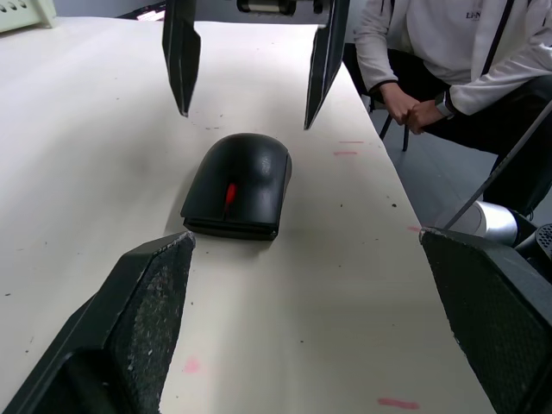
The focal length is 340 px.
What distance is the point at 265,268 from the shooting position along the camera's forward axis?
0.617ft

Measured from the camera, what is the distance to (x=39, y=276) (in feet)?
0.593

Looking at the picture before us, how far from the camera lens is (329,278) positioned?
0.183 m

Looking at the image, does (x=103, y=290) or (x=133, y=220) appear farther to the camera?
(x=133, y=220)

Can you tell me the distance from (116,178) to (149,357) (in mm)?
213

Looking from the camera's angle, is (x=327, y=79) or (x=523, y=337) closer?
(x=523, y=337)

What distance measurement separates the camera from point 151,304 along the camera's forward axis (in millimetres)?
70

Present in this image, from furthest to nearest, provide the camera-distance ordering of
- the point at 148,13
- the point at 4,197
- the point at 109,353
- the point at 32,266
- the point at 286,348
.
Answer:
1. the point at 148,13
2. the point at 4,197
3. the point at 32,266
4. the point at 286,348
5. the point at 109,353

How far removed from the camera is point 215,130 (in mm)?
313

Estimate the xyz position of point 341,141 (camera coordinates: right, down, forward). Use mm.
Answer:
(57, -59, 302)

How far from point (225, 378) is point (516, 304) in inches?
4.55

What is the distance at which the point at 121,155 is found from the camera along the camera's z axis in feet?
0.909

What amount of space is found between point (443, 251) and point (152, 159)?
238 mm

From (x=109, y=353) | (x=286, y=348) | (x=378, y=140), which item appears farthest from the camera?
(x=378, y=140)

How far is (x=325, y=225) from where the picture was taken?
0.217 m

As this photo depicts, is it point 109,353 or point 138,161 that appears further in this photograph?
point 138,161

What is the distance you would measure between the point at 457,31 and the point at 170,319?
1074 mm

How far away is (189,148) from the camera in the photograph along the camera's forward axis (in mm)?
287

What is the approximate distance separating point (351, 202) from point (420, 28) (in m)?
0.903

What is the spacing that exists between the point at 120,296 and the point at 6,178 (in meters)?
0.259

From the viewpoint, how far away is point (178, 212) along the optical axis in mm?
224

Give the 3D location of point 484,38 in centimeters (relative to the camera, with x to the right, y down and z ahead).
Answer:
(53.1, -43.1, 85.5)

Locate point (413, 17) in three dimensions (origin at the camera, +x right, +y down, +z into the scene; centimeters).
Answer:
(37.4, -51.8, 91.5)
